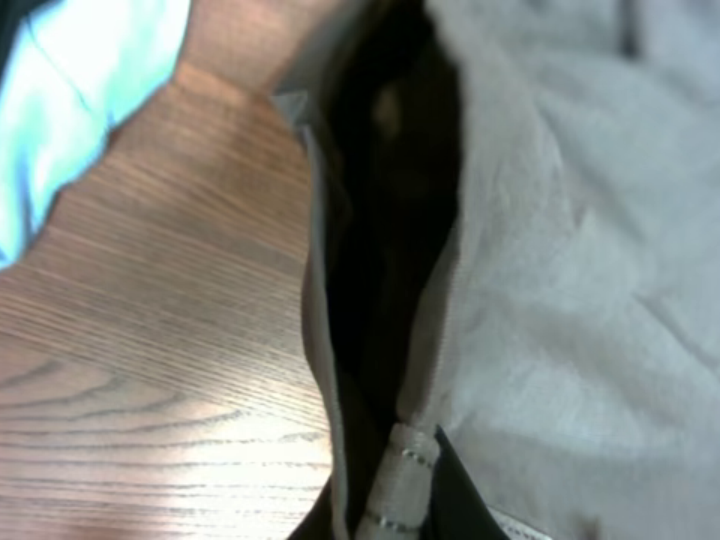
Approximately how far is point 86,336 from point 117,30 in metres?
0.146

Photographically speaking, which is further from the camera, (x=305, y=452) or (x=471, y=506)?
(x=305, y=452)

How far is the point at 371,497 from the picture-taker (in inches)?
2.54

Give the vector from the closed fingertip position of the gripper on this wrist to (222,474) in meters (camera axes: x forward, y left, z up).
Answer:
(0.190, 0.086, -0.083)

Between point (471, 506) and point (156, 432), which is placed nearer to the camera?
point (471, 506)

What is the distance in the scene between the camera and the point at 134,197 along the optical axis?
0.809 ft

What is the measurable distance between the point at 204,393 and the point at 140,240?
0.289ft

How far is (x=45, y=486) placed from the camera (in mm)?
271

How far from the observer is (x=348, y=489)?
0.215 ft

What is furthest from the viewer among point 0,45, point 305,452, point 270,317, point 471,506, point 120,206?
point 305,452

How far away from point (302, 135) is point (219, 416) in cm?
15.9

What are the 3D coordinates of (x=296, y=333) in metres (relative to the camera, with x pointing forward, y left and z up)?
(0.275, 0.035, -0.035)

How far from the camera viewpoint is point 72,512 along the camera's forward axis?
0.906 ft

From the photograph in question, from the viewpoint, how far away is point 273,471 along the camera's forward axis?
11.41 inches

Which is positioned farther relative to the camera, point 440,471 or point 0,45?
point 0,45

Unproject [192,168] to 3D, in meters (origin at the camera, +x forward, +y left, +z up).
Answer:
(0.248, 0.081, 0.050)

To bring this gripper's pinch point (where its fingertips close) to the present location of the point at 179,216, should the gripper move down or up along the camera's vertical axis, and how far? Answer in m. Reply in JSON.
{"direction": "up", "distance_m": 0.061}

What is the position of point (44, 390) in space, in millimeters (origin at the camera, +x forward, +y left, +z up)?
(260, 159, -61)

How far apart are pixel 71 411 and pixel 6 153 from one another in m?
0.131

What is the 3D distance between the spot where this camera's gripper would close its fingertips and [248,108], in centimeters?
19.9

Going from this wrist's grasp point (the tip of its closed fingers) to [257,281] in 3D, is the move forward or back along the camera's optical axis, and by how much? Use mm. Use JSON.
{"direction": "forward", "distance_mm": 170}

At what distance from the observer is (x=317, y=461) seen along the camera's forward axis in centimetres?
29.3

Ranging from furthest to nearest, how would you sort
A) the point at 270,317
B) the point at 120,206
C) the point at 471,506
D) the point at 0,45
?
the point at 270,317
the point at 120,206
the point at 0,45
the point at 471,506

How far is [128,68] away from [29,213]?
78 millimetres

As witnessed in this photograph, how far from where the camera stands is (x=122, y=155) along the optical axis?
24.2 centimetres

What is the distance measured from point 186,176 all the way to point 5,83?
75 millimetres

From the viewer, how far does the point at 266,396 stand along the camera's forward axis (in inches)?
10.99
